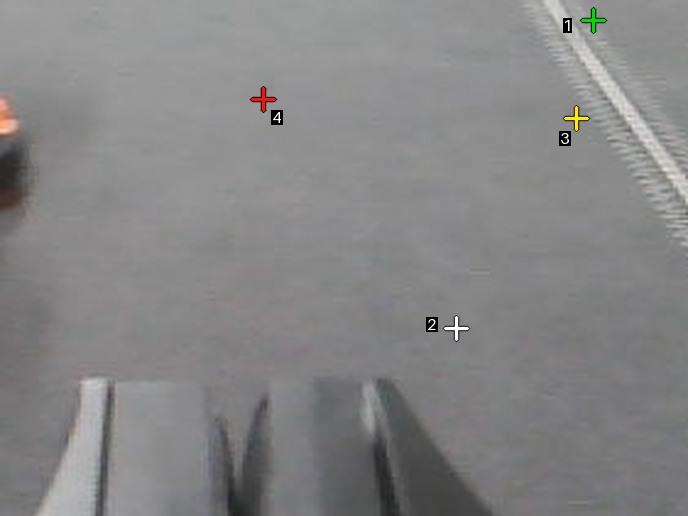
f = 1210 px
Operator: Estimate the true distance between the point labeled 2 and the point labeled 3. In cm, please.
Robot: Roughly 18.6 centimeters.
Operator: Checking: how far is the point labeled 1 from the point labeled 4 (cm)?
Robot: Roughly 20.8 centimeters.
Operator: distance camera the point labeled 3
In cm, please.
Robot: Roughly 55.1 centimeters.
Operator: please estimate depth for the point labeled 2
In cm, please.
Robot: Roughly 39.9 centimeters.
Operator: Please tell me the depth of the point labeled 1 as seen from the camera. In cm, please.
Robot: Roughly 66.6 centimeters.
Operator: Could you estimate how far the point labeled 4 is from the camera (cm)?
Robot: Roughly 56.3 centimeters.
